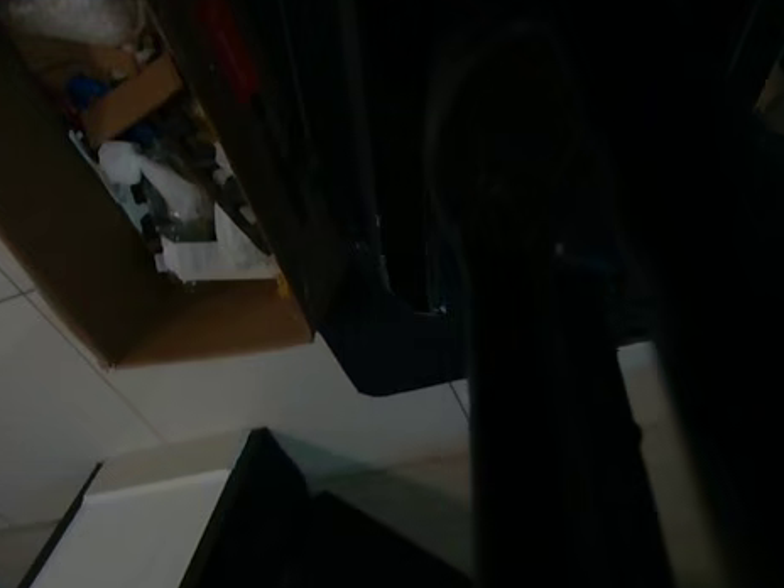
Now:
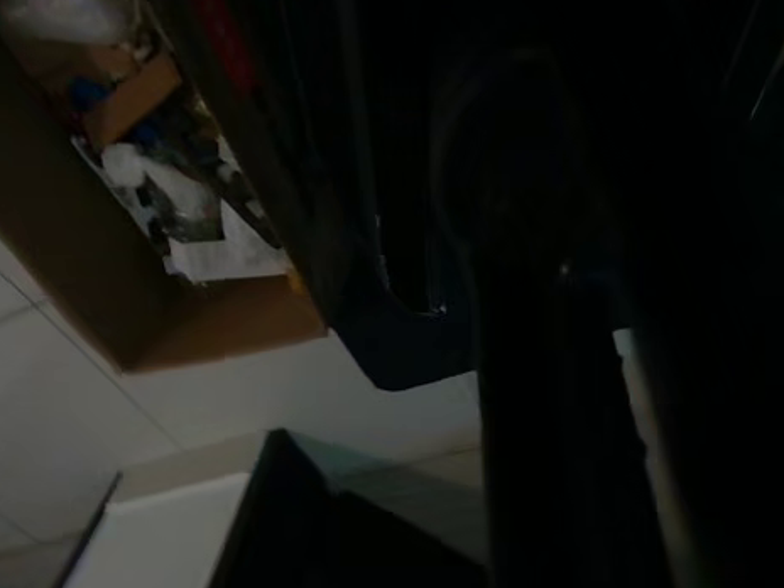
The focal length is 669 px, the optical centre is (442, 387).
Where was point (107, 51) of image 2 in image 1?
[110, 51]
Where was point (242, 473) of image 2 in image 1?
[223, 470]
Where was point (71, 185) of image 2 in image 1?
[67, 179]
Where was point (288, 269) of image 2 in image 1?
[276, 274]
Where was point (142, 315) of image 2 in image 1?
[131, 310]
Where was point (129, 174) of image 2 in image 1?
[125, 171]
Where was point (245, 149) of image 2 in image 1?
[241, 157]
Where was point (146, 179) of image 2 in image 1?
[141, 178]
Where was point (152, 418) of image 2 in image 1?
[136, 410]
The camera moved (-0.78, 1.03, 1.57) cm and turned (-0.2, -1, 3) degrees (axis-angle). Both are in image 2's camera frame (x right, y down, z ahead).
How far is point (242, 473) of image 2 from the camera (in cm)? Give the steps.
Match in image 1: (223, 470)
Lens distortion: small
Corrected for the turn = (223, 470) rotated by (0.2, 1, -3) degrees = (240, 478)
Parallax in y = 478 - 473 = 5 px, too small to triangulate
Estimated depth ≈ 104.4 cm
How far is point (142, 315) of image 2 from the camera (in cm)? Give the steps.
Match in image 1: (131, 310)
Lens distortion: small
Corrected for the turn = (131, 310) rotated by (0.2, 1, -3) degrees = (141, 324)
Parallax in y = 324 - 315 = 9 px, too small to triangulate
Estimated depth ≈ 80.0 cm
